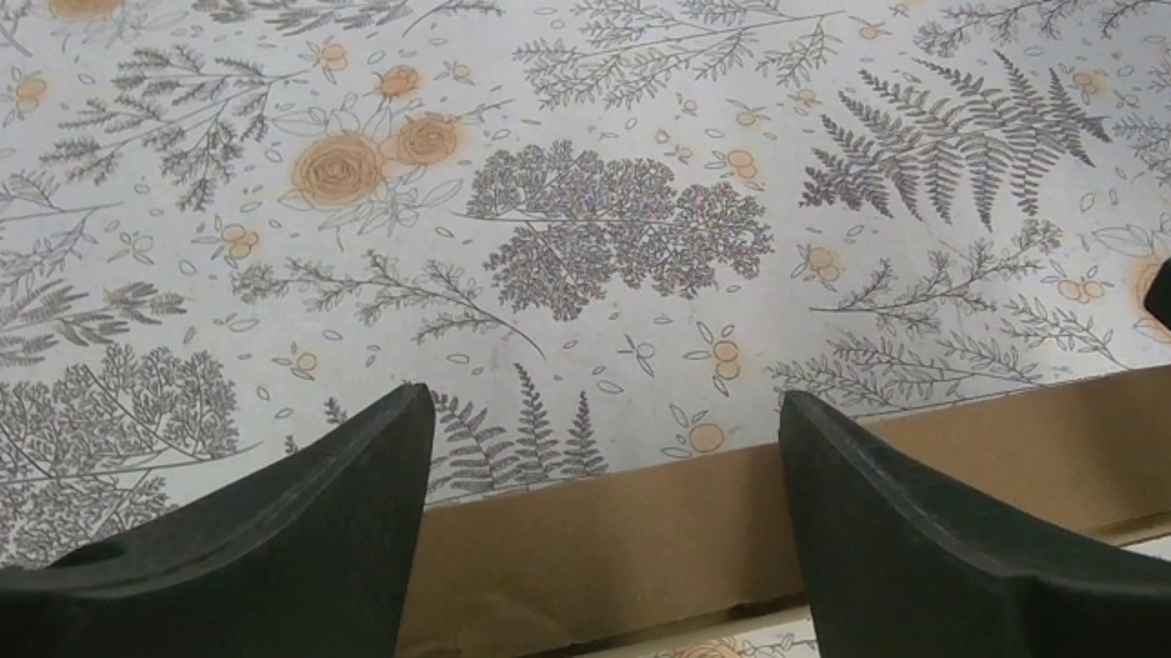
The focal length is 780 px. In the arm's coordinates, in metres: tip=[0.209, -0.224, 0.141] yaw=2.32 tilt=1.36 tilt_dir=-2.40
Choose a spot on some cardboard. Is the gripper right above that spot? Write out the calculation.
Cardboard: at (637, 557)
Spot straight below the gripper: (603, 549)
Offset right in the image ~ 0.005 m
Offset up in the image ~ -0.027 m
Image right, in the arm's axes = (cos(yaw), sin(yaw)) = (cos(2.32), sin(2.32)) = (-0.681, 0.732)
Image up, in the arm's axes = (-sin(yaw), cos(yaw)) = (-0.732, -0.681)
Move = offset right * image right + offset up * image up = 0.005 * (-0.681, 0.732) + (-0.027) * (-0.732, -0.681) = (0.016, 0.022) m
New position = tip + move = (0.209, -0.224) + (0.016, 0.022) = (0.225, -0.202) m
Distance to move = sqrt(0.016**2 + 0.022**2) = 0.027 m
Lined up (within 0.02 m)? 0.027 >= 0.02, so no
